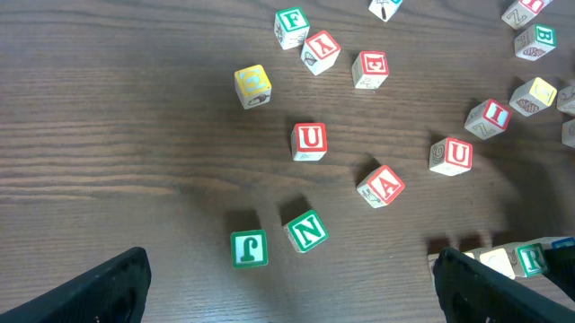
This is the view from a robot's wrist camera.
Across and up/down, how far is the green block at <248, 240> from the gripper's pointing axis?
left: 35 mm, then down: 100 mm
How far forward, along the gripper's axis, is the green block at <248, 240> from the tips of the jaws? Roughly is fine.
about 126 mm
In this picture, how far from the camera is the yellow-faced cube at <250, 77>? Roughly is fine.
about 297 mm
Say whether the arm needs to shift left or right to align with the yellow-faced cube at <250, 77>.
left
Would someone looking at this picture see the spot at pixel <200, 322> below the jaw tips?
yes
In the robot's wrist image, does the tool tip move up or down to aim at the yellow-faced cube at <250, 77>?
up
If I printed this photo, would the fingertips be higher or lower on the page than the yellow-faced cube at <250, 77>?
lower
